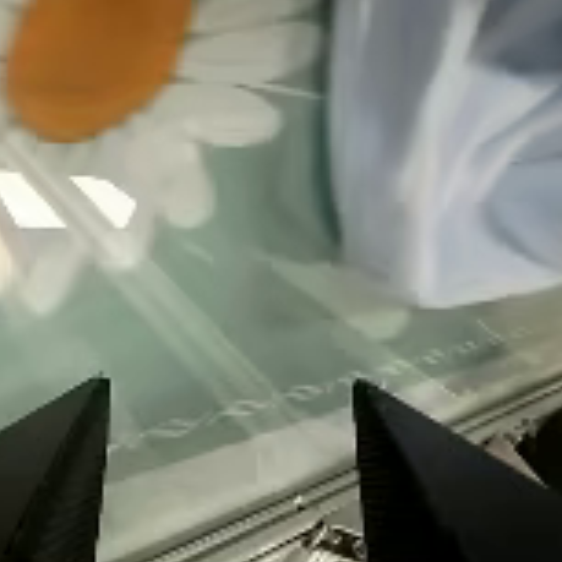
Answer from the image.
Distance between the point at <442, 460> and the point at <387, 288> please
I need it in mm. 204
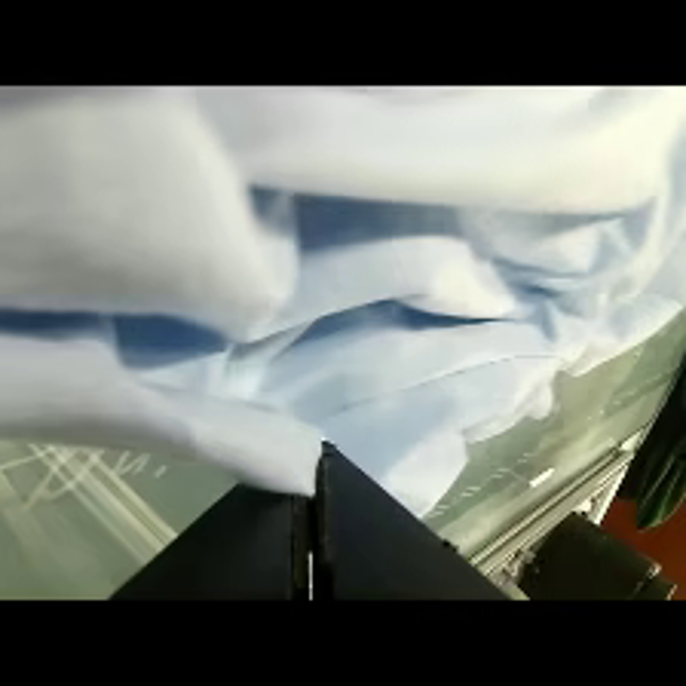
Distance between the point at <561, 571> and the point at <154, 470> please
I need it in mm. 438
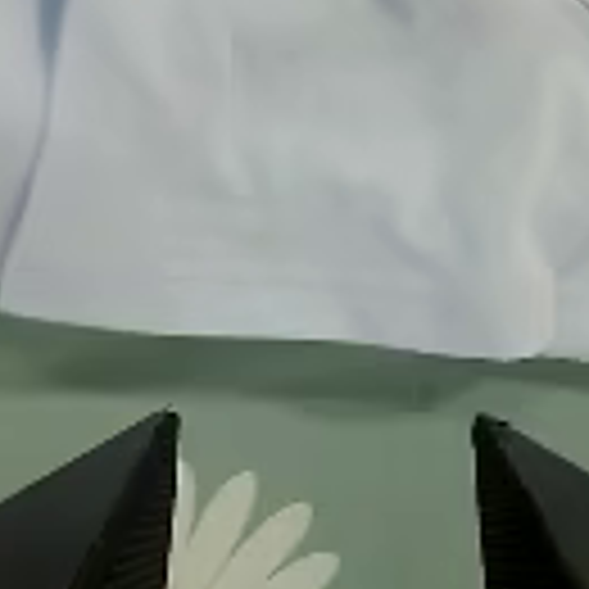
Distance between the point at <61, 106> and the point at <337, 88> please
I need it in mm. 80
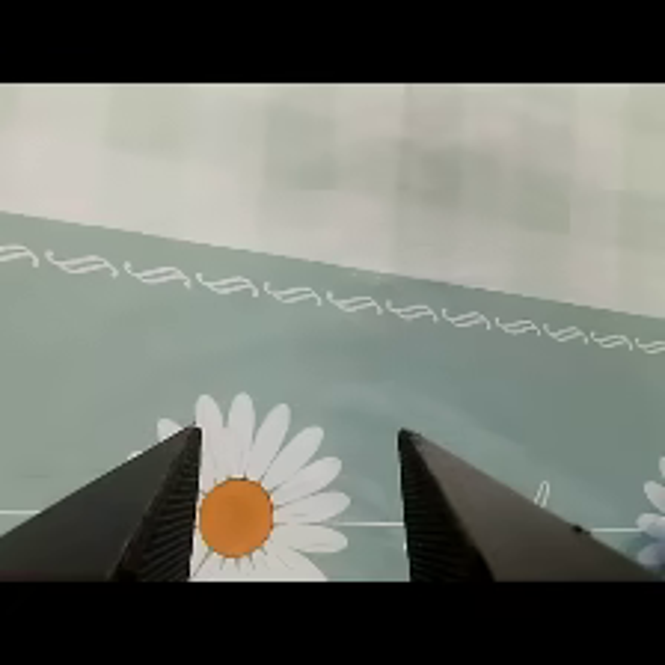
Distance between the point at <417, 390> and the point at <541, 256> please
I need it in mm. 116
